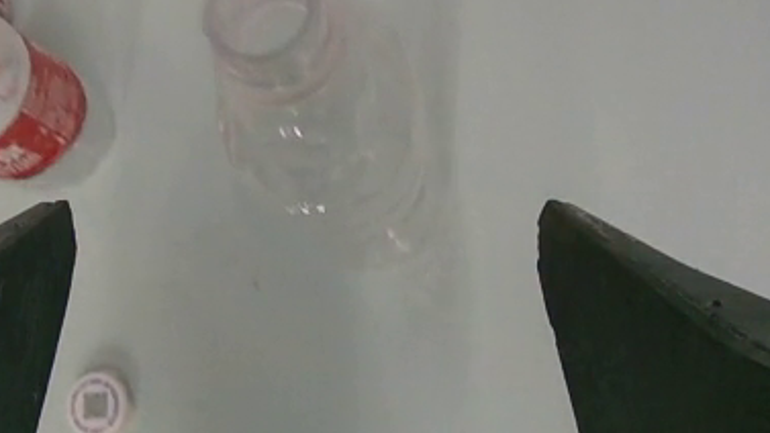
How far ahead of the fingertips is the white cap @ (99,397), measured along the gripper's pointing direction in inches? Reply in plain English. I'd say 2 inches.
Is the white cap @ (99,397) positioned to the left or right of the gripper in this frame? Reply in plain English. Should be left.
